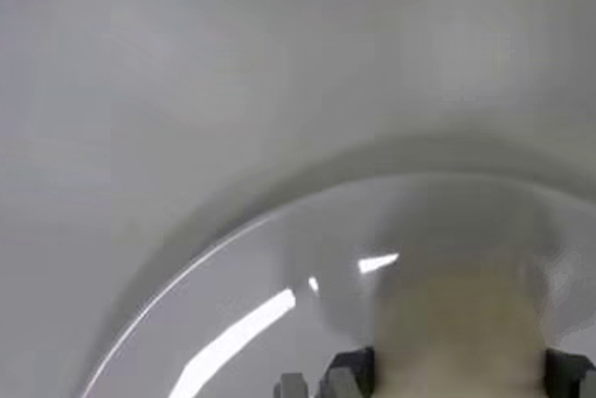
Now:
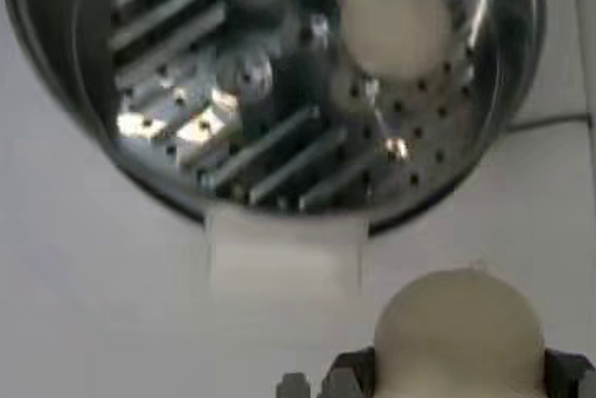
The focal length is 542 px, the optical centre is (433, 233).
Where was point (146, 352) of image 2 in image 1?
[254, 8]
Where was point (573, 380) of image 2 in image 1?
on the gripper
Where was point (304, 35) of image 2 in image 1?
out of view
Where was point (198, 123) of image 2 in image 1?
out of view
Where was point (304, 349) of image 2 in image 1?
[531, 11]
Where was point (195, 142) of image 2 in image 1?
out of view
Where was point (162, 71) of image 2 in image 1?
out of view
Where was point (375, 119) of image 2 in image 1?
out of view
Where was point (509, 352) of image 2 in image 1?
moved
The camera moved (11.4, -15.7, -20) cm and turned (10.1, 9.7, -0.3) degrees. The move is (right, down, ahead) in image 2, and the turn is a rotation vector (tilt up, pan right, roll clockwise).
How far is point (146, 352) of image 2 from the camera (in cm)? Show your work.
Match in image 1: (254, 8)
Lens distortion: small
Corrected for the turn = (254, 8) rotated by (-10.1, -9.7, 0.3) degrees = (160, 101)
Disparity in y = 101 - 352 = -251 px
Pixels from centre = 101 - 233 = -132 px
Depth = (focal length * move down - pixels from centre * move ahead) / disparity = (542 * (-15.7) - (-132) * (-20)) / (-251) = (-8509.4 - 2640) / (-251) = -11149.4 / (-251) = 44.4 cm
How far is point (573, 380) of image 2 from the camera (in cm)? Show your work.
Match in image 1: it moves with the camera, so can't triangulate
Depth ≈ 19.1 cm
